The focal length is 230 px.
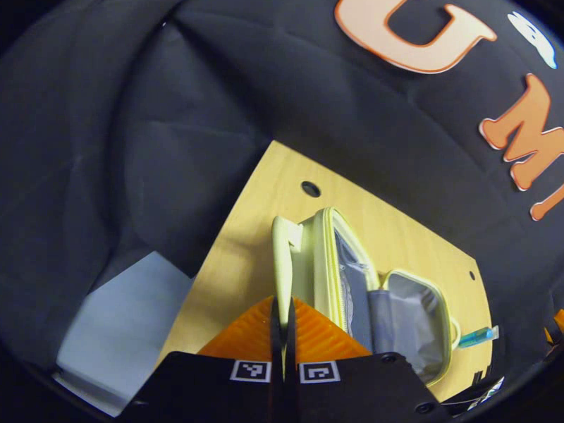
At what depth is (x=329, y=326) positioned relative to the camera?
96mm

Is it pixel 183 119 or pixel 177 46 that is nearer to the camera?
pixel 177 46

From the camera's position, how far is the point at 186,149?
52.2 centimetres

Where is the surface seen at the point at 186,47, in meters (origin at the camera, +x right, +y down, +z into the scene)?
(-0.218, -0.416, 0.344)

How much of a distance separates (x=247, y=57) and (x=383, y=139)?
405 millimetres

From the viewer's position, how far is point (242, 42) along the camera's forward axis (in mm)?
362

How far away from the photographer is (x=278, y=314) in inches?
4.37

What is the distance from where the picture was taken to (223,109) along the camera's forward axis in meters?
0.493

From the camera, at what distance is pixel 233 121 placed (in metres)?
0.522

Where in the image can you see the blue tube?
[478,335]

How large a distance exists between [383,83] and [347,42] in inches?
5.43

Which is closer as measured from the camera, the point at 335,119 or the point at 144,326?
the point at 335,119

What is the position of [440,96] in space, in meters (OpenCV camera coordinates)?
(0.385, -0.312, 0.376)

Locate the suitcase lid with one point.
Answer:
(284, 255)

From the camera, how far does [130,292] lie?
824 mm

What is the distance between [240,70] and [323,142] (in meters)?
0.291

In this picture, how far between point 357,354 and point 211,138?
58.0 cm

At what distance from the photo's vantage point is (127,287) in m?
0.831

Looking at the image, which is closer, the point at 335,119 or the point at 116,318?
the point at 335,119
